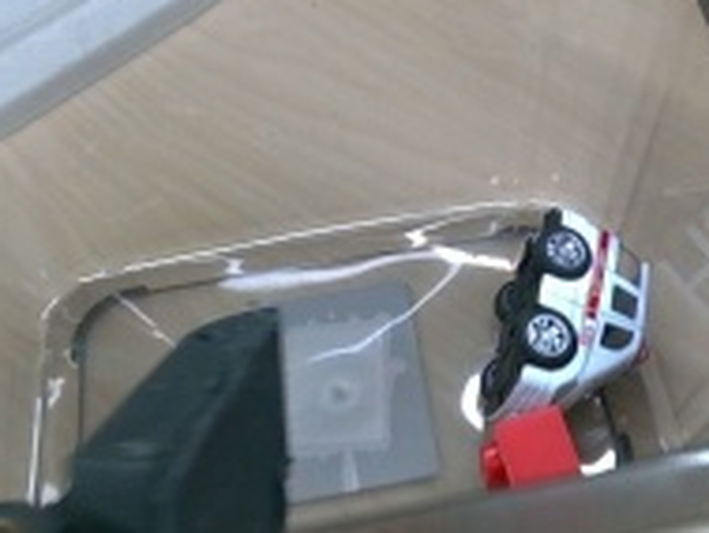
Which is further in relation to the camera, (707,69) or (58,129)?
(58,129)

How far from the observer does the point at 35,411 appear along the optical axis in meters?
0.278

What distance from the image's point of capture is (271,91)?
0.872 feet

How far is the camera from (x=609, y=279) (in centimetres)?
23.0

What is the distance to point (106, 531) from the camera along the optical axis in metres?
0.069

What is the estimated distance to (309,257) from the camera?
29.1 centimetres

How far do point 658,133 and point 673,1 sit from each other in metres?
0.039

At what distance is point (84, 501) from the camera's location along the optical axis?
7.0cm

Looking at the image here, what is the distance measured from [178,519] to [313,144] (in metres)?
0.227

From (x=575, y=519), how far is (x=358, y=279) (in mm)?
179

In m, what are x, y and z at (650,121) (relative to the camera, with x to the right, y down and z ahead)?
(0.086, -0.042, 0.229)

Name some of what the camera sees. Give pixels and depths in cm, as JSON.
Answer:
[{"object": "red brick", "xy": [530, 452], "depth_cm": 21.1}, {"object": "small white toy car", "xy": [572, 317], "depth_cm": 22.1}]

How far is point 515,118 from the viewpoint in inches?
10.36

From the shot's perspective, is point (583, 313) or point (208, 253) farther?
point (208, 253)

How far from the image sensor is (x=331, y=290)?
11.12 inches

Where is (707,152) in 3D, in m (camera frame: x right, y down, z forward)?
(0.090, -0.030, 0.200)

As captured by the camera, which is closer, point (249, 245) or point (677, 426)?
point (677, 426)

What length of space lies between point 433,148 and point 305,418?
100 mm
